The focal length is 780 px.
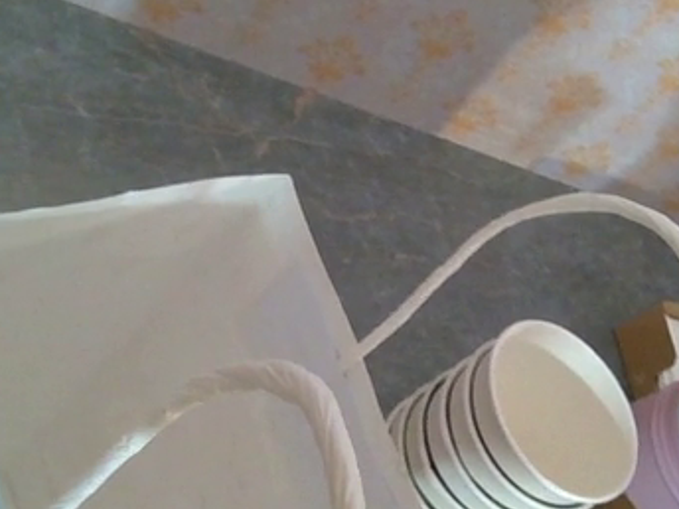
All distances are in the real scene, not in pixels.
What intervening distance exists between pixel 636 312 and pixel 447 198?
23.0 centimetres

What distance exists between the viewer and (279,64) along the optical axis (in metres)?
0.661

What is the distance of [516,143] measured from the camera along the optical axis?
2.487 feet

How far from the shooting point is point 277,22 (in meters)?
0.628

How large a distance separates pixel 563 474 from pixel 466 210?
403mm

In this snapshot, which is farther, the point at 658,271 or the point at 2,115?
the point at 658,271

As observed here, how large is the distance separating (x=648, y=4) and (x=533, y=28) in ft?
0.298

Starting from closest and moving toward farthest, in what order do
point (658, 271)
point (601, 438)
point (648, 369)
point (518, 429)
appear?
point (518, 429)
point (601, 438)
point (648, 369)
point (658, 271)

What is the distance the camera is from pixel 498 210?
2.388 feet

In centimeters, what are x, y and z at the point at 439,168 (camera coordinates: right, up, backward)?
(9.1, 7.7, -71.6)

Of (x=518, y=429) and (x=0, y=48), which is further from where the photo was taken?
(x=0, y=48)

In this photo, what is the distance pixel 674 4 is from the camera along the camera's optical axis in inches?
24.93

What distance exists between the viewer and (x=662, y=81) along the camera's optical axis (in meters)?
0.702

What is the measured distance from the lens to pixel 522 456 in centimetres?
31.8

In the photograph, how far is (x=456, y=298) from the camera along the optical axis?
63.9cm

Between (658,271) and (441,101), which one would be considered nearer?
(441,101)

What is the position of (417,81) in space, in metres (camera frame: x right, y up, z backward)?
(0.068, 0.149, -0.686)

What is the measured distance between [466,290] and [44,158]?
0.341m

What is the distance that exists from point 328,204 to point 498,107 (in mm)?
203

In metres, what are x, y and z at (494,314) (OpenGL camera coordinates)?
(0.131, -0.051, -0.651)

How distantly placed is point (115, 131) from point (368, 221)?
0.675ft

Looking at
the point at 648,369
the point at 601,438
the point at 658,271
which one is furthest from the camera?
the point at 658,271

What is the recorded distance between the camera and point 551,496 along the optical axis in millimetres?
323
